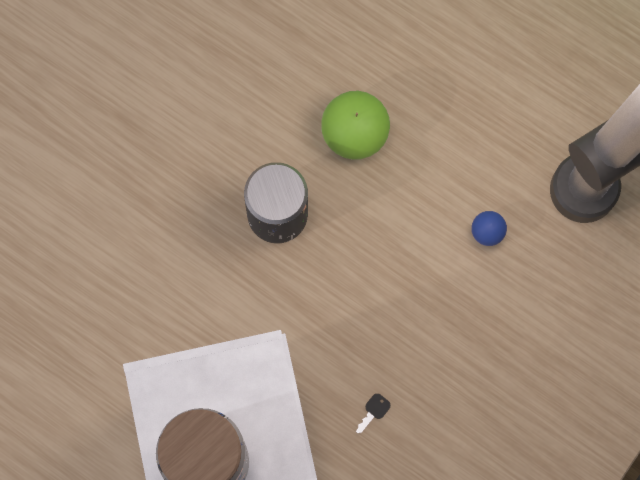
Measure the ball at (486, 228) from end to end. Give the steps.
Physical span ~ 4.2 cm
Edge pixels: (471, 228), (506, 228)
Apparent span = 506 - 471 = 35 px
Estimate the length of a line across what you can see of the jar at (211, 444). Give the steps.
Physical span ~ 8.2 cm
Edge pixels: (157, 444), (245, 444)
Apparent span = 245 - 157 = 88 px
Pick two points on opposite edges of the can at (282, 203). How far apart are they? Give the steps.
Physical span ~ 7.1 cm
Edge pixels: (245, 203), (307, 203)
Apparent span = 307 - 245 = 62 px
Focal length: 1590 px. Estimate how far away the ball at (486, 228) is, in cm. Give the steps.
Depth = focal length * physical span / apparent span = 1590 * 4.2 / 35 = 190.8 cm
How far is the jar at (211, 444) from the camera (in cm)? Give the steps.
Depth = focal length * physical span / apparent span = 1590 * 8.2 / 88 = 148.2 cm
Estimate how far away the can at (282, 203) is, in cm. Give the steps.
Depth = focal length * physical span / apparent span = 1590 * 7.1 / 62 = 182.1 cm
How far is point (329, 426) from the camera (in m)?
1.878
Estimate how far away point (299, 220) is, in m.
1.855
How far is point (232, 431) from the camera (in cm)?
145.9
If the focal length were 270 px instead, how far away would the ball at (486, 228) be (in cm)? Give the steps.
Depth = focal length * physical span / apparent span = 270 * 4.2 / 35 = 32.4 cm
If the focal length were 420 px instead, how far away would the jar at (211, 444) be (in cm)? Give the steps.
Depth = focal length * physical span / apparent span = 420 * 8.2 / 88 = 39.1 cm
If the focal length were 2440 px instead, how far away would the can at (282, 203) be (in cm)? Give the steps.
Depth = focal length * physical span / apparent span = 2440 * 7.1 / 62 = 279.4 cm
